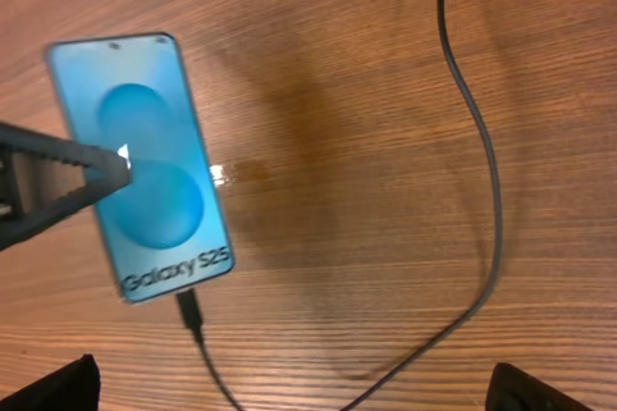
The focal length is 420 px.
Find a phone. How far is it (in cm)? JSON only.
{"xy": [119, 74], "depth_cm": 22.0}
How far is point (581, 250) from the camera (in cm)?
26.3
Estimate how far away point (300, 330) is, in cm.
34.5
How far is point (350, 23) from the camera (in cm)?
29.4
